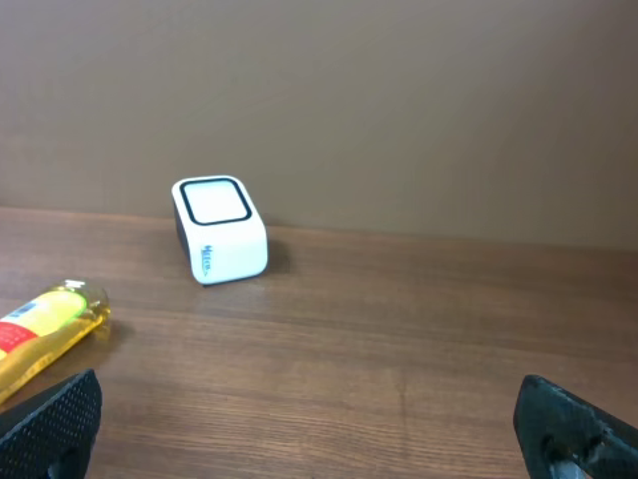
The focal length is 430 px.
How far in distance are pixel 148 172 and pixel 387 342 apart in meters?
0.417

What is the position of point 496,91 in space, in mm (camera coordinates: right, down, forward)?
(218, -183, 533)

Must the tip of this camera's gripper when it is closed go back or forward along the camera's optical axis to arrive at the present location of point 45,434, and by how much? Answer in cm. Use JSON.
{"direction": "back", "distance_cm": 2.0}

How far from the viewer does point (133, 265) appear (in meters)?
0.508

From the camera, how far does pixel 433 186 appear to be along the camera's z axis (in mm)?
594

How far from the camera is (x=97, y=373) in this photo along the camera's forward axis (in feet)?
1.137

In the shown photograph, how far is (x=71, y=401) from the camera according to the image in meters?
0.082

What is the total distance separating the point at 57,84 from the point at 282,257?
1.244ft

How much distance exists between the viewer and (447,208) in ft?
1.993

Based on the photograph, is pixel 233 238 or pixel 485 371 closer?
pixel 485 371

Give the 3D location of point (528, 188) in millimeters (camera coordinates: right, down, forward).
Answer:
(283, -69, 587)

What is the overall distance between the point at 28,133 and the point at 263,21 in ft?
1.218

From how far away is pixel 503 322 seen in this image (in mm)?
447

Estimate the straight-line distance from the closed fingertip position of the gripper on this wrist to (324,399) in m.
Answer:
0.260

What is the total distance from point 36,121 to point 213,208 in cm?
31.6

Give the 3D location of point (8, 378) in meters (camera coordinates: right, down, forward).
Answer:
(-0.226, 0.101, 0.305)

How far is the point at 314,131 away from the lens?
1.869 ft

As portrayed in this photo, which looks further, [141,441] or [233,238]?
[233,238]

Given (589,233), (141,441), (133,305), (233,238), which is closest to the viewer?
(141,441)

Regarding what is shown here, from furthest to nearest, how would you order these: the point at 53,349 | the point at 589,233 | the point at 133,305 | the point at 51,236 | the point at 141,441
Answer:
the point at 589,233
the point at 51,236
the point at 133,305
the point at 53,349
the point at 141,441

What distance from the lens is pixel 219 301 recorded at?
0.451 metres

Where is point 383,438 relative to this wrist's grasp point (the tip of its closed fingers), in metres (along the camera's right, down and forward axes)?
(0.049, 0.108, 0.214)

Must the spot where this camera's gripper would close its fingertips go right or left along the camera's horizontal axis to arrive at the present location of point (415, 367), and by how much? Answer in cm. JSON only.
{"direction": "right", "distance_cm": 8.6}

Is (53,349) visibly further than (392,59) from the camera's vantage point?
No

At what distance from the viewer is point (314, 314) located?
441 mm

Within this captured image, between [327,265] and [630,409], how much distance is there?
32.2 centimetres

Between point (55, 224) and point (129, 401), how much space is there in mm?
381
